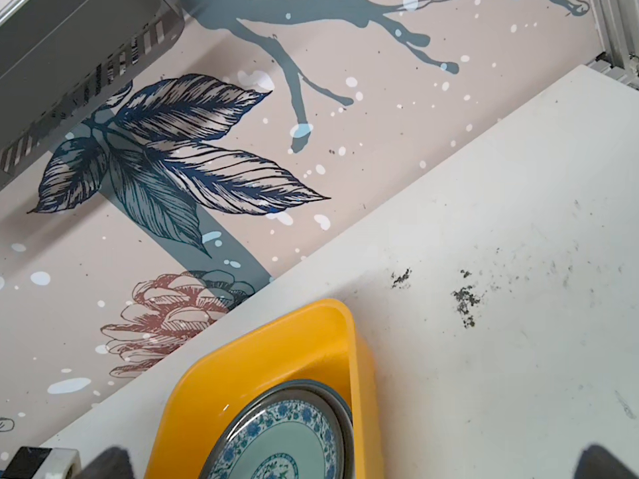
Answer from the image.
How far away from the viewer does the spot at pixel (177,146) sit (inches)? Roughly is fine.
23 inches
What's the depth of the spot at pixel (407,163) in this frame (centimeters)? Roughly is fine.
62 centimeters
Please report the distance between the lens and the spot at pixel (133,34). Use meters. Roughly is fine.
0.35 meters
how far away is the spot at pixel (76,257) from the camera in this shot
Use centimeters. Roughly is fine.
64 centimeters
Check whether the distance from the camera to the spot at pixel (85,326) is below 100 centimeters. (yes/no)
yes
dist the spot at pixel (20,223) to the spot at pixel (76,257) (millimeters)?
76 millimeters
